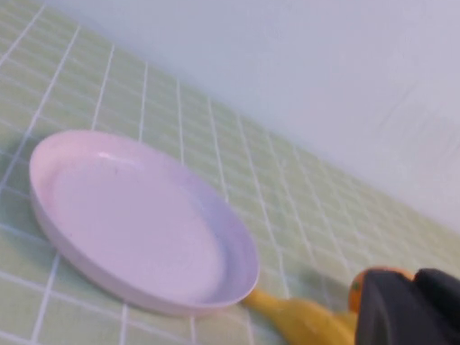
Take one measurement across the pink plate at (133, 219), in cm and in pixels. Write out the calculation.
True span ≈ 18.0 cm
Edges: (33, 154), (244, 295)
Span in the image = √((244 − 33)² + (295 − 154)²) = 254 px
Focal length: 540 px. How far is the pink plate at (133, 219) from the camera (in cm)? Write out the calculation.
Distance = focal length × true span / span in the image = 540 × 18.0 / 254 = 38.3 cm
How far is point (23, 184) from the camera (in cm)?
38.5
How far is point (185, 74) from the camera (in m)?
0.75
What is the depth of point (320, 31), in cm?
72.4
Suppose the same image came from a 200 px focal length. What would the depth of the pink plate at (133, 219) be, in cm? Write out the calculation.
Distance = focal length × true span / span in the image = 200 × 18.0 / 254 = 14.2 cm
